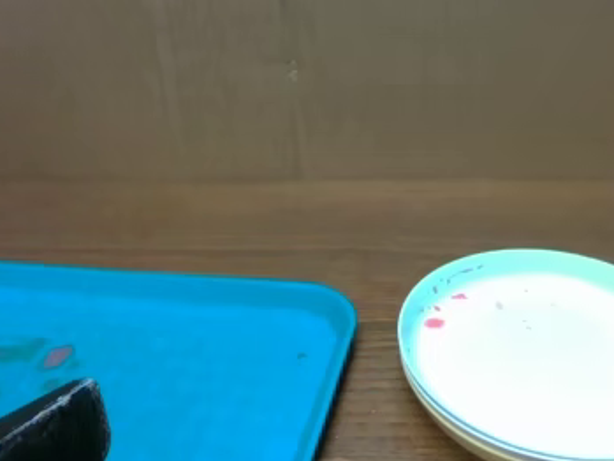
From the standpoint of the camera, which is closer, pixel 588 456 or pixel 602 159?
pixel 588 456

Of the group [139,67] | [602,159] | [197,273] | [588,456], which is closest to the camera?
[588,456]

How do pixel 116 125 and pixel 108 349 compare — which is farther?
pixel 116 125

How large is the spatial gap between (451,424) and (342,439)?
64 mm

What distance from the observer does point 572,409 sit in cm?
31.5

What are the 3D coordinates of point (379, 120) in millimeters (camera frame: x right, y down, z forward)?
(79, -118, 603)

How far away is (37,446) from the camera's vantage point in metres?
0.083

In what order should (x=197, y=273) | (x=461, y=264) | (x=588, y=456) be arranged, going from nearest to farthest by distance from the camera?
(x=588, y=456), (x=461, y=264), (x=197, y=273)

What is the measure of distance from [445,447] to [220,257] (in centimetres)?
27.4

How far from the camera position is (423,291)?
392 mm

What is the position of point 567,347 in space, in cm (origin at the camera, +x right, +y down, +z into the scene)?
(17.0, 7.6, 35.7)

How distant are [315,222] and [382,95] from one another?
0.154 metres

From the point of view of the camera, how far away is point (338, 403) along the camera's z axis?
13.75 inches

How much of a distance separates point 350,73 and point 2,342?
386 millimetres

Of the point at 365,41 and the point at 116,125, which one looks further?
the point at 116,125

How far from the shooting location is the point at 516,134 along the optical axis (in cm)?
57.5

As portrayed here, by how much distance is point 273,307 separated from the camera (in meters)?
0.438

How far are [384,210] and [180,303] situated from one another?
21.7cm

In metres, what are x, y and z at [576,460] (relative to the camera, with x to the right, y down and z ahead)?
(0.128, 0.109, 0.262)

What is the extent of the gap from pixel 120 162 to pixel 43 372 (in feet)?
1.141

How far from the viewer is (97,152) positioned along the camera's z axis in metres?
0.703

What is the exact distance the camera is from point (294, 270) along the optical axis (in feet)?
1.599

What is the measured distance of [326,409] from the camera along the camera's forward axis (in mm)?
330
